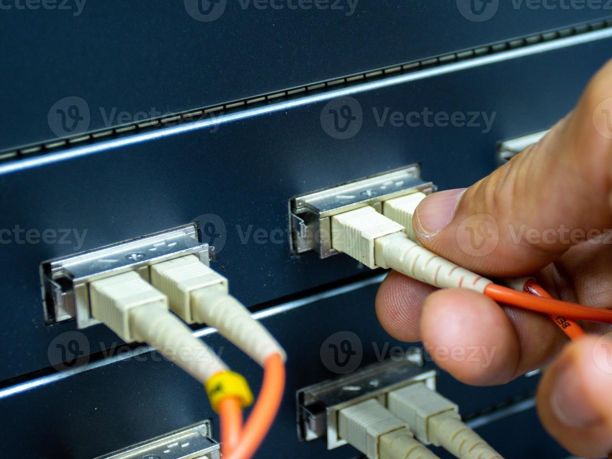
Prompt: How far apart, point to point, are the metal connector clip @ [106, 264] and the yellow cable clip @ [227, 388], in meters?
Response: 0.053 m

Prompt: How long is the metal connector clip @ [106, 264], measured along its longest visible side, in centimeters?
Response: 3.3 cm

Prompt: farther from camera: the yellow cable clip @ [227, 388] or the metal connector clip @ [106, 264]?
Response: the metal connector clip

